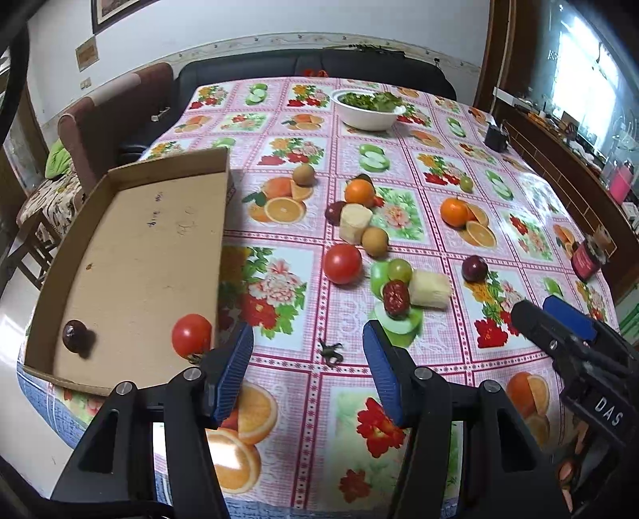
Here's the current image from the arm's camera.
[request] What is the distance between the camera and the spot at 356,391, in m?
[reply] The spot at 356,391 sits about 0.152 metres away.
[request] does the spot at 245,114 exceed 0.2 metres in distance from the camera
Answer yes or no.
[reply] yes
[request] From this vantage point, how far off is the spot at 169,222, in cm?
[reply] Around 24.6 centimetres.
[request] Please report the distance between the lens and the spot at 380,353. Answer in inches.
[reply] 3.6 inches from the camera.
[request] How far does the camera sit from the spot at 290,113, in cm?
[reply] It's 45.3 centimetres away.
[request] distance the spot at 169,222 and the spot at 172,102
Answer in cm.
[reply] ~166.6 centimetres
